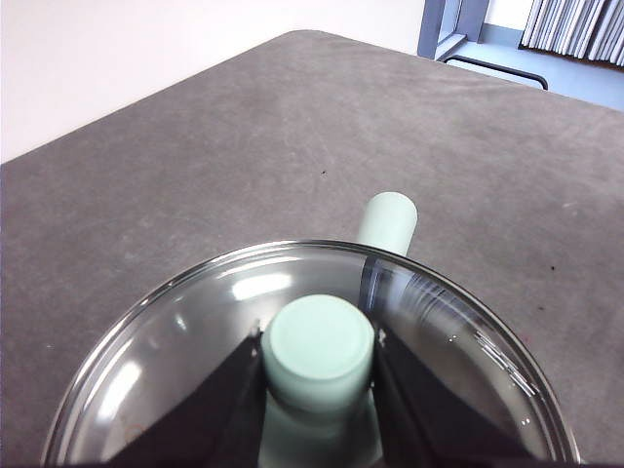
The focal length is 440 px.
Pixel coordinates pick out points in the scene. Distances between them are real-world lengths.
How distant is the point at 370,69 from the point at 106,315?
0.534 meters

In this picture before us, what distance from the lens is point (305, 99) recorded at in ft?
2.010

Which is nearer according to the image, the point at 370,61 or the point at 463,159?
the point at 463,159

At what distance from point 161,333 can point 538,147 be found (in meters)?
0.518

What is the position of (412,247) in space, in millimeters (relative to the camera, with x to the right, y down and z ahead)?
(86, 12, 406)

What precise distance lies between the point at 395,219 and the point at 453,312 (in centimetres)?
8.3

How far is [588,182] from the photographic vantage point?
1.612 ft

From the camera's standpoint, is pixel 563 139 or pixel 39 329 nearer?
pixel 39 329

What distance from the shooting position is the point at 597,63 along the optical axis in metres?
2.868

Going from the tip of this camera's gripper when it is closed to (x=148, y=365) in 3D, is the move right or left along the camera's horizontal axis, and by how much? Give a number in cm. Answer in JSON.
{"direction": "left", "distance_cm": 6.3}

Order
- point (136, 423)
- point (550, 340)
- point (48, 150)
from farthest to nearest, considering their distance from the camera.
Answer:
point (48, 150) > point (550, 340) > point (136, 423)

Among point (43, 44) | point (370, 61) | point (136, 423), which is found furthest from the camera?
point (370, 61)

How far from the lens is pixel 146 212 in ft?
1.406

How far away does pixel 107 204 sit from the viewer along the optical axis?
1.426 ft

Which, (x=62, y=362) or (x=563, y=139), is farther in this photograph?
(x=563, y=139)

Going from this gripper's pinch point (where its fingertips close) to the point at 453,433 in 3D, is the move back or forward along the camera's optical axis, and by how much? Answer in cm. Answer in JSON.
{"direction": "back", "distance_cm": 5.1}

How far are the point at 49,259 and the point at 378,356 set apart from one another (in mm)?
369

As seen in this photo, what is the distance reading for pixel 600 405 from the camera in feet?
0.986

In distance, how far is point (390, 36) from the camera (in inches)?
46.96

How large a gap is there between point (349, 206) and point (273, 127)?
17.5 centimetres

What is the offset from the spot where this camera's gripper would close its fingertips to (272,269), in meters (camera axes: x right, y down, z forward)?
(-0.021, -0.014, 0.069)

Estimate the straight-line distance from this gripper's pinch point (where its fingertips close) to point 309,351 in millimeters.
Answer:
16

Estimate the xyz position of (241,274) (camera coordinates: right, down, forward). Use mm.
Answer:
(-33, 17, 188)

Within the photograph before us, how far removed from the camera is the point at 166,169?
481mm

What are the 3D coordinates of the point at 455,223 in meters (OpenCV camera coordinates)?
(0.133, -0.011, 0.433)

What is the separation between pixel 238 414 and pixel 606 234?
454 millimetres

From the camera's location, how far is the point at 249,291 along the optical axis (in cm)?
18.7
